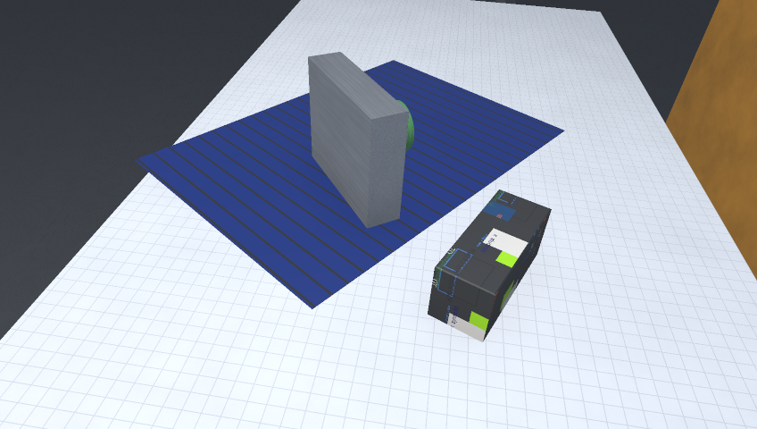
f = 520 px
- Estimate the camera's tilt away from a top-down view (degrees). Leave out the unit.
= 51
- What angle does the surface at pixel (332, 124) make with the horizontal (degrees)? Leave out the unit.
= 90
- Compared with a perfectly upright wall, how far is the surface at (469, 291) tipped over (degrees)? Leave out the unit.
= 0
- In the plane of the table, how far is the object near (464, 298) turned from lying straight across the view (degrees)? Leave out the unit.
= 57
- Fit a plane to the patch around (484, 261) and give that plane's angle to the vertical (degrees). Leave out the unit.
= 90
